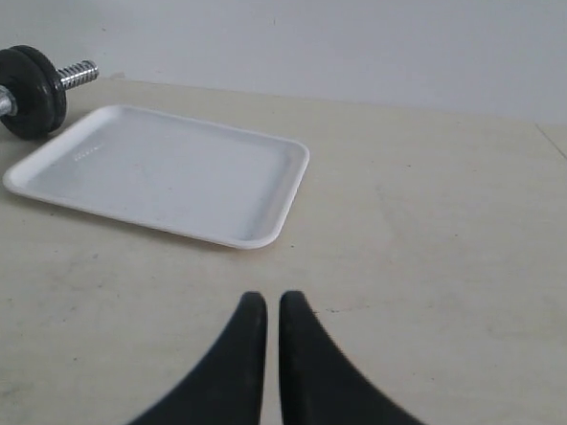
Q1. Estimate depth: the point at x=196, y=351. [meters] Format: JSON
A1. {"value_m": 0.314}

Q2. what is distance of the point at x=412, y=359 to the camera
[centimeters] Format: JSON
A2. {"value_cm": 32.7}

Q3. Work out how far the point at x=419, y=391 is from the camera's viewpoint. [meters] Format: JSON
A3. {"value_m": 0.308}

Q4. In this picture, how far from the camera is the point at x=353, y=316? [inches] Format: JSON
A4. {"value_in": 13.8}

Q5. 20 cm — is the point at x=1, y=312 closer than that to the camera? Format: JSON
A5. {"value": false}

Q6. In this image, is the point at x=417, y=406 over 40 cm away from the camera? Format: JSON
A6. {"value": false}

